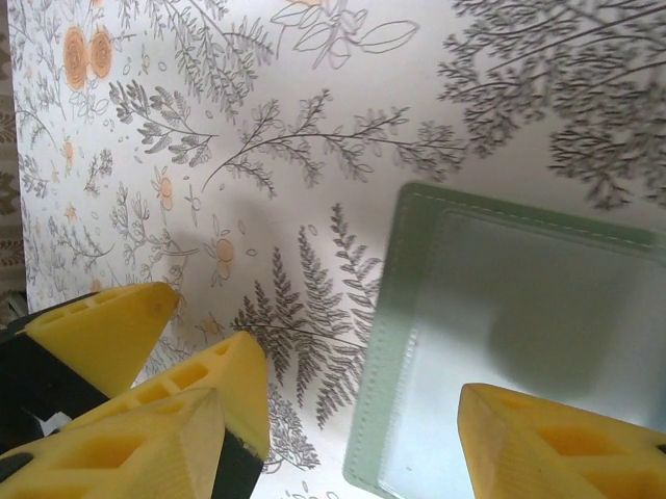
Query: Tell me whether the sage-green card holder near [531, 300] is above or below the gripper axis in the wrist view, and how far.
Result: Up: 1.4 cm.
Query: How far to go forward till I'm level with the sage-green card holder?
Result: About 2.1 cm.
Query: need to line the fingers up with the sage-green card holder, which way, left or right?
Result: Right.
